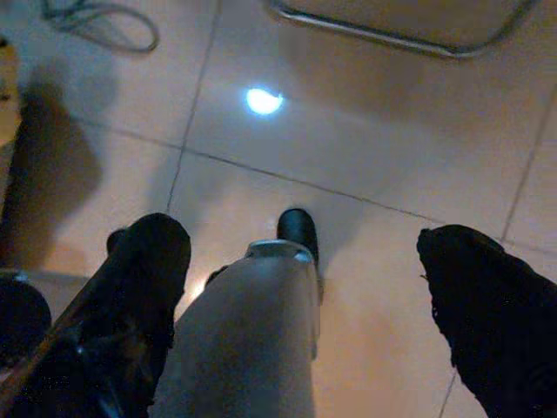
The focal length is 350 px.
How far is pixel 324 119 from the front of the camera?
22.82 inches

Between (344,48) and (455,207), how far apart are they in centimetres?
31.4

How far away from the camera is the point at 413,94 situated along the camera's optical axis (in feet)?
1.827

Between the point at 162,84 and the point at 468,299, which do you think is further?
the point at 162,84

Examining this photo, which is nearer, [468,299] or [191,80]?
[468,299]

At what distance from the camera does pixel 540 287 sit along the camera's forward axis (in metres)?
0.068

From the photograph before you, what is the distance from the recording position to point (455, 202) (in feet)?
1.886

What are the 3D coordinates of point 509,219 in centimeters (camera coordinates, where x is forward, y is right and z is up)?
(57.4, 37.7, -2.3)

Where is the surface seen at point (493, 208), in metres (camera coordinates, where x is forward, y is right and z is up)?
(0.572, 0.349, -0.006)

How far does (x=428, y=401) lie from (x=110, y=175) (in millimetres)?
681

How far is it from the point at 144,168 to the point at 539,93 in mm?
645

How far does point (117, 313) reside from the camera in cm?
6.3

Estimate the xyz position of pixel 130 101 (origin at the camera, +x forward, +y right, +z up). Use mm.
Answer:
(611, -258, 179)

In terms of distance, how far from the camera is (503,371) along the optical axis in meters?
0.068

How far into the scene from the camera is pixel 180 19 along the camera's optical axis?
0.589 m

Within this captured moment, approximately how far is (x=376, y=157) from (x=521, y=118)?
0.224 m

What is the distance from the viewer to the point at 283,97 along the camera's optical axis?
58.5 cm

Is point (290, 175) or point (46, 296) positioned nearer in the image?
point (46, 296)

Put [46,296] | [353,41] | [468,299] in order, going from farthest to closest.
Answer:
[353,41], [46,296], [468,299]

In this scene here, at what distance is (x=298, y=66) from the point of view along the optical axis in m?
0.574

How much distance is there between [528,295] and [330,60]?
559 mm

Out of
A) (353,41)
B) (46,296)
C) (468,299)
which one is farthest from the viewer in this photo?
(353,41)

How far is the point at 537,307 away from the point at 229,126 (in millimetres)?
570
